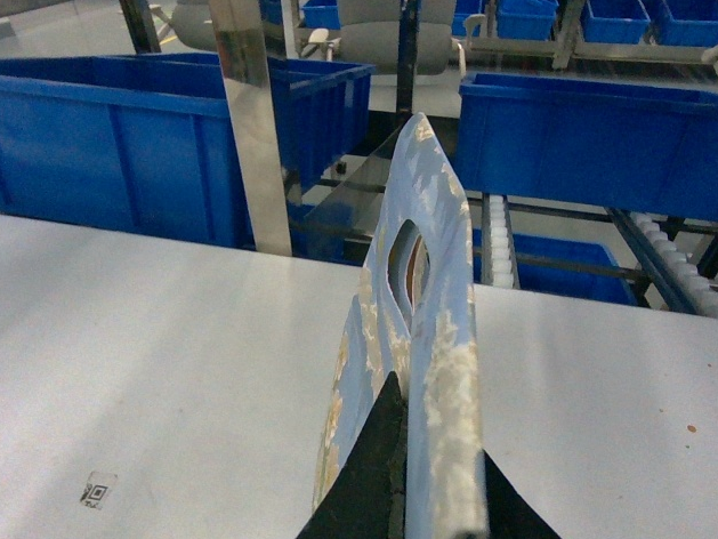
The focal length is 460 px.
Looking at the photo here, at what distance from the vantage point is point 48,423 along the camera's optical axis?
308mm

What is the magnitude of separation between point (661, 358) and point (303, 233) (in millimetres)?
323

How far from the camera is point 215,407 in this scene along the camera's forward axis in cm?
31.6

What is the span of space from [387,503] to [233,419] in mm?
269

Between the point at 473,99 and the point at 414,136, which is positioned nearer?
the point at 414,136

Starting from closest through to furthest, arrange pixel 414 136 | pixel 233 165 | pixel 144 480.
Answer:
pixel 414 136 → pixel 144 480 → pixel 233 165

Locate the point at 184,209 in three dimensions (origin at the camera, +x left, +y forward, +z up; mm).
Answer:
(197, 522, 68)

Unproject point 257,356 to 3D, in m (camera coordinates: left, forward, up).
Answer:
(0.078, 0.351, -0.067)

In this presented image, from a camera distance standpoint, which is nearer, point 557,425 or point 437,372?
point 437,372

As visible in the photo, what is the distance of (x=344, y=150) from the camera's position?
2.941 ft

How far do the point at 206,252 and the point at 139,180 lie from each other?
149mm

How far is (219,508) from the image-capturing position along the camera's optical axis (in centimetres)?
26.1

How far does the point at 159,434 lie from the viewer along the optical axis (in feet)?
0.98

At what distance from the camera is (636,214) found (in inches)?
28.82

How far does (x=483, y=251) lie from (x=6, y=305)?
21.18 inches

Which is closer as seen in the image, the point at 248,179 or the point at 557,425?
the point at 557,425

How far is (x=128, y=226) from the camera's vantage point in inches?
21.92

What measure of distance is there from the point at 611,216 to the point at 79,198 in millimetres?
823

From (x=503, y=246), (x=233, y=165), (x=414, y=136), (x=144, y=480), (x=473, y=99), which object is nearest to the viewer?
(x=414, y=136)

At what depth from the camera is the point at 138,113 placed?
0.47 metres

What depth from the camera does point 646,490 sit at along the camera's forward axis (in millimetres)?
264

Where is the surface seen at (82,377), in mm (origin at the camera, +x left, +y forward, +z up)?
(204, 338, -80)

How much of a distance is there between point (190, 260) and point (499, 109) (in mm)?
516
